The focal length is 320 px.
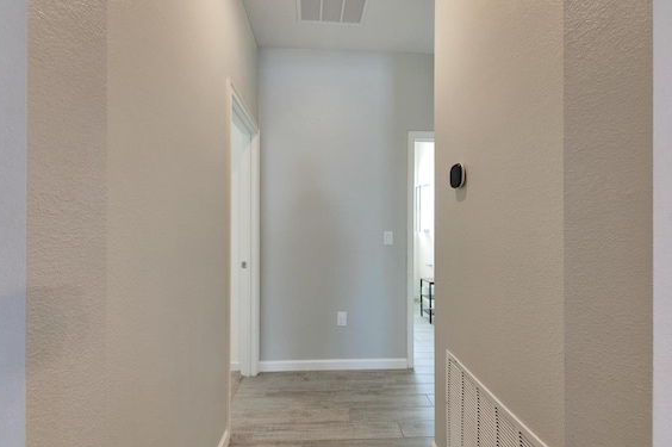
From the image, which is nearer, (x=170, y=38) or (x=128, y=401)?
(x=128, y=401)

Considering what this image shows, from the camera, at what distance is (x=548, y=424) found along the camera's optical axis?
858mm

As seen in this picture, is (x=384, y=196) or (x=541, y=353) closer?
(x=541, y=353)

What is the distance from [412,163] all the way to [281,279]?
148cm

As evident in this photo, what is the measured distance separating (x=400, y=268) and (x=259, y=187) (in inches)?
54.3

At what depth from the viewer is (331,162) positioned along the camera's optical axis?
2.70 m

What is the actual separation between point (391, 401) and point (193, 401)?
1445mm

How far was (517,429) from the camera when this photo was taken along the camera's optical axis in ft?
3.17

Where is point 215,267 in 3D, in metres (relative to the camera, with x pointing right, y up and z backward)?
(-0.60, -0.21, -1.58)

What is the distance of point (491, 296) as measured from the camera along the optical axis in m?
1.12

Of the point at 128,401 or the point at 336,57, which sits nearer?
the point at 128,401

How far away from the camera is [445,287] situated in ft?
4.95

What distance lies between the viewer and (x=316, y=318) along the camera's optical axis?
274cm

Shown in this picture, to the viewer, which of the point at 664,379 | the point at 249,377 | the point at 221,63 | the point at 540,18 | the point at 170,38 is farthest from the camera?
the point at 249,377

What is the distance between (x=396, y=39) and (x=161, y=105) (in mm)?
2118

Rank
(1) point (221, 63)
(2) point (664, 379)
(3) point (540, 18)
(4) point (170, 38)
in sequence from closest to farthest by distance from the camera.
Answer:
(2) point (664, 379)
(3) point (540, 18)
(4) point (170, 38)
(1) point (221, 63)

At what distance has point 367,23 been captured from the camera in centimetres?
230

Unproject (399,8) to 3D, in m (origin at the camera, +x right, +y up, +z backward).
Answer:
(0.43, 1.45, -2.15)

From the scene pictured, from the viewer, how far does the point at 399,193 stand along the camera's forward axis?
2755mm

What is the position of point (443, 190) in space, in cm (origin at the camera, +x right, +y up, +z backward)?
(51, 16, -152)

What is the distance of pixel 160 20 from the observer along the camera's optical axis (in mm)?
990

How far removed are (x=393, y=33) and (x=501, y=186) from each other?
6.30 feet

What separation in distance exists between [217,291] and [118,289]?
2.72 feet
